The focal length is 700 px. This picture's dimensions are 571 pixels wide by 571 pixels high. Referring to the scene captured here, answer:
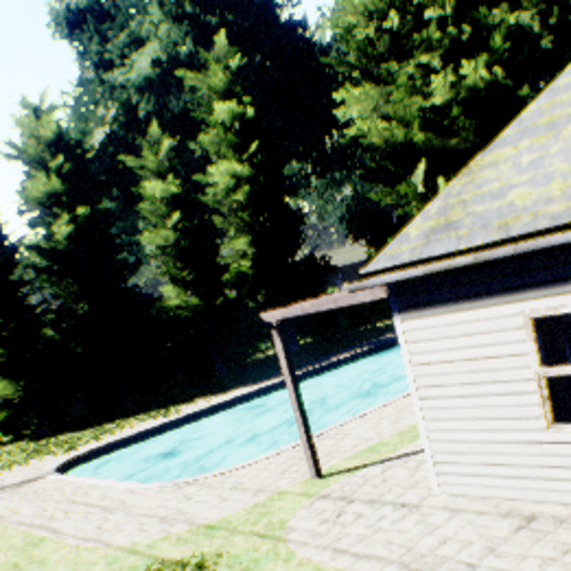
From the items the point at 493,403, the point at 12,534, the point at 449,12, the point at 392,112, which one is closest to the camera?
the point at 493,403

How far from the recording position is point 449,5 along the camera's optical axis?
119 feet

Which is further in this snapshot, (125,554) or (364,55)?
(364,55)

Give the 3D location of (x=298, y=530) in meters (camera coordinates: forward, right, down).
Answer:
(10.06, 0.20, 3.72)

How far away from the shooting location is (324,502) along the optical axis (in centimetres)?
1110

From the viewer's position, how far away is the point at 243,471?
14679 millimetres

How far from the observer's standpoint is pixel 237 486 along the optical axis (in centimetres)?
1355

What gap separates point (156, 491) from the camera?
15.0 meters

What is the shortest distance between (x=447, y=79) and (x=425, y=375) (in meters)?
28.1

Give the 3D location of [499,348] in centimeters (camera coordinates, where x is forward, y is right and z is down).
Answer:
(880, 276, 85)

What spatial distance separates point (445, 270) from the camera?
8.78m

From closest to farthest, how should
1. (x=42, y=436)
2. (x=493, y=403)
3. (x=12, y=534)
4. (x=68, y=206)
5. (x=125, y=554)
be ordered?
(x=493, y=403), (x=125, y=554), (x=12, y=534), (x=42, y=436), (x=68, y=206)

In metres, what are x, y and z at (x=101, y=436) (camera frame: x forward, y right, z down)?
(25.66, -6.68, 5.69)

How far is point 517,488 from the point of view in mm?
8900

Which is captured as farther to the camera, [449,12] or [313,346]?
[313,346]

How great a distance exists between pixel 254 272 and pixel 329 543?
3039 cm

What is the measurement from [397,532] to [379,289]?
363 cm

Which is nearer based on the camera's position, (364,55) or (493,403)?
(493,403)

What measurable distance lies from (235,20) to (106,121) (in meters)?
12.7

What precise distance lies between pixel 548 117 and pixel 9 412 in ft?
84.3

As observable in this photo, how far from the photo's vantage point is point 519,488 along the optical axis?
349 inches

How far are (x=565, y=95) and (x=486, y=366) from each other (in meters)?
3.60

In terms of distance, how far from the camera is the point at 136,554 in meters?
11.0
